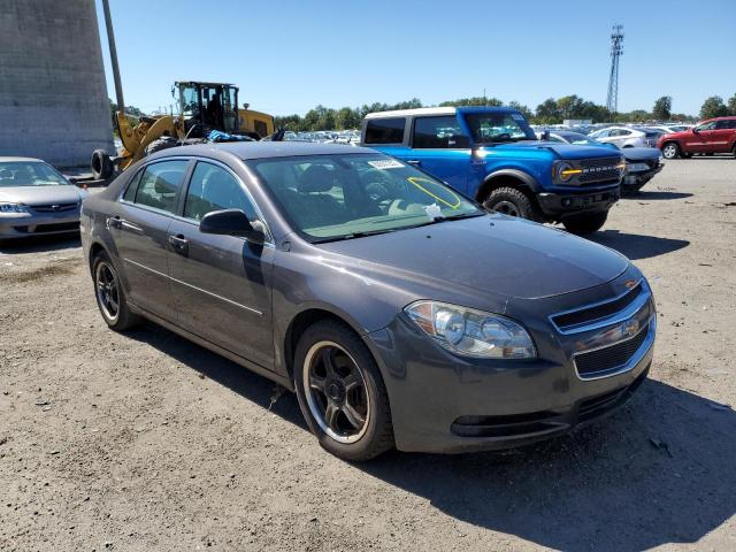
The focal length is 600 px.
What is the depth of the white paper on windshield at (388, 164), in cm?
452.3
